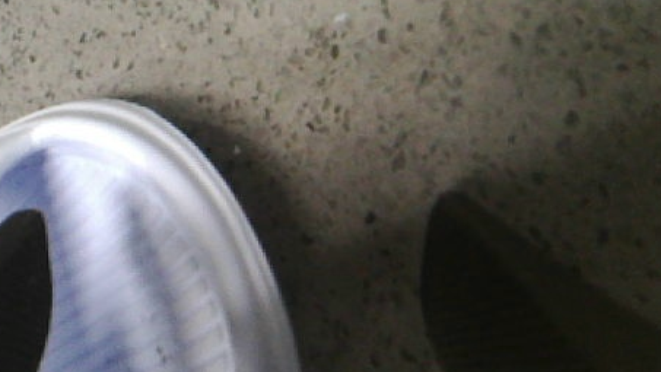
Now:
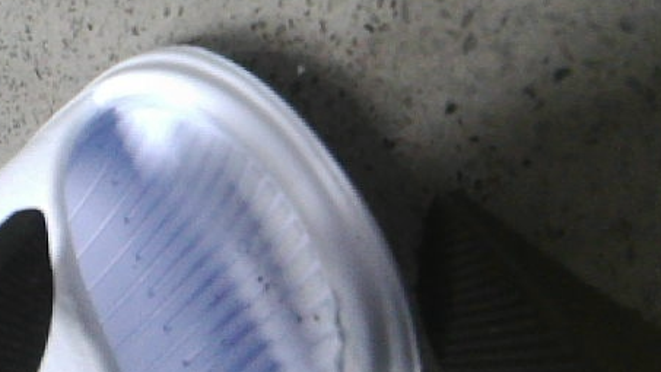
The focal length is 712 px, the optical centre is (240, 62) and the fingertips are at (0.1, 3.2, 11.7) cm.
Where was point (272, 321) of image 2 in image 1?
out of view
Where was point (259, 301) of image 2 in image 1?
out of view
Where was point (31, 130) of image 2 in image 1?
out of view
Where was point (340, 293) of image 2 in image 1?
out of view
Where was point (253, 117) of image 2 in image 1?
[192, 190]
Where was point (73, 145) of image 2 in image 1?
[0, 176]
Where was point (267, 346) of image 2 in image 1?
out of view
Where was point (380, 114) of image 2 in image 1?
[304, 209]
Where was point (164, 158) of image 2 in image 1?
[87, 209]
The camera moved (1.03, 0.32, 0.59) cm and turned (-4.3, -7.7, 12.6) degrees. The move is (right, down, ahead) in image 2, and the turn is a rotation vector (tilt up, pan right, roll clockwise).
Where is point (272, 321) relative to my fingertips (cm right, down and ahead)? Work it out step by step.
Match in image 1: out of view, so can't triangulate
Estimated depth ≈ 12.7 cm
Right of the camera = (x − centre x) × depth / focal length = (272 − 240) × 12.7 / 712 = 0.6 cm
Down from the camera = (y − centre y) × depth / focal length = (321 − 62) × 12.7 / 712 = 4.6 cm
Offset = (right, down, depth) − fingertips = (0.6, 4.6, 12.7) − (0.1, 3.2, 11.7) = (0.5, 1.4, 1.0) cm
Between the fingers? maybe
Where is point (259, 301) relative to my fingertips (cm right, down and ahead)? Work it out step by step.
Match in image 1: out of view, so can't triangulate
Estimated depth ≈ 12.9 cm
Right of the camera = (x − centre x) × depth / focal length = (259 − 240) × 12.9 / 712 = 0.3 cm
Down from the camera = (y − centre y) × depth / focal length = (301 − 62) × 12.9 / 712 = 4.3 cm
Offset = (right, down, depth) − fingertips = (0.3, 4.3, 12.9) − (0.1, 3.2, 11.7) = (0.2, 1.1, 1.2) cm
Between the fingers? maybe
